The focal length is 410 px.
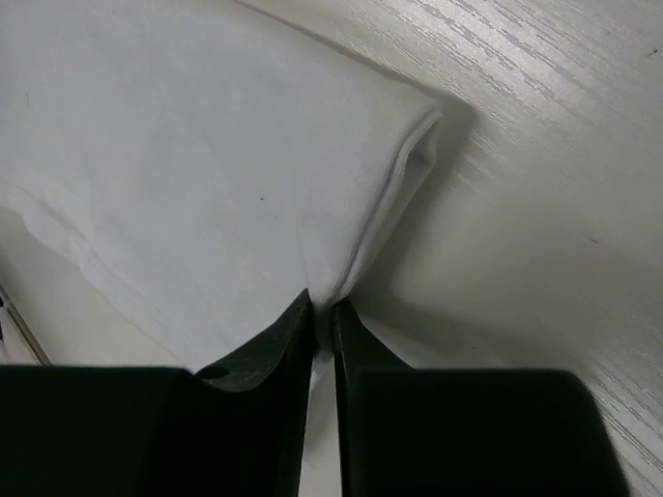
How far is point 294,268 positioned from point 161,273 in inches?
3.80

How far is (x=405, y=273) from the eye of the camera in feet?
0.41

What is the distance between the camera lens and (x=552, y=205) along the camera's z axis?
9.6cm

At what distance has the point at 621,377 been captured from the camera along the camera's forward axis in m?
0.10

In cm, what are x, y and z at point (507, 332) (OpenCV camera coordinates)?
(4.6, 2.4, 11.2)

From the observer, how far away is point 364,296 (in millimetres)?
139

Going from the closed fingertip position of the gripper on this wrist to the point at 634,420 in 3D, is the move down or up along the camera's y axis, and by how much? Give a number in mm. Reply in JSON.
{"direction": "down", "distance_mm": 24}

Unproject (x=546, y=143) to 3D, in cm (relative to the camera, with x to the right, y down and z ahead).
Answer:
(4.7, -2.3, 9.3)

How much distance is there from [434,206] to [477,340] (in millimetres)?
41

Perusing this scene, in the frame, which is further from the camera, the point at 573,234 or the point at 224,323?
the point at 224,323

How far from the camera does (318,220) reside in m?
0.13

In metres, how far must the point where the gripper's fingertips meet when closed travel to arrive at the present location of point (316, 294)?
0.01

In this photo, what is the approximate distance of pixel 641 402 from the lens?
0.10 meters

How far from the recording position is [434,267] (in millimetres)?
119

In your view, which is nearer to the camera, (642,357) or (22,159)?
(642,357)

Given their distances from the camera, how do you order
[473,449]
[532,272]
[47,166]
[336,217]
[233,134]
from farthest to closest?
[47,166] → [233,134] → [336,217] → [532,272] → [473,449]

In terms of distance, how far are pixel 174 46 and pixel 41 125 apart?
0.15 metres

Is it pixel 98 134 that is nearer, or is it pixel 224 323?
pixel 224 323

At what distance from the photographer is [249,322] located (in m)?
0.18

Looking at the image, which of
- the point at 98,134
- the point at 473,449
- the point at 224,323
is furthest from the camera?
the point at 98,134

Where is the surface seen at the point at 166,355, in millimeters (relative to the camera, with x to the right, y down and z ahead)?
(-105, 67, 244)

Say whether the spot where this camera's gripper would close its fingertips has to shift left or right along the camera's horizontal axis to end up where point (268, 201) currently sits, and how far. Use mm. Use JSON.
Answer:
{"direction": "left", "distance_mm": 20}

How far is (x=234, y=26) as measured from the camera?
0.13 metres

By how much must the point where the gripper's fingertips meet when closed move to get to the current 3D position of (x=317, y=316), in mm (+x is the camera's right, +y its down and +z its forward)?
(-2, 5, -11)

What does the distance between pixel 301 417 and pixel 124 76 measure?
165 mm

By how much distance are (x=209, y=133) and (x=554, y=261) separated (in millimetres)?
127
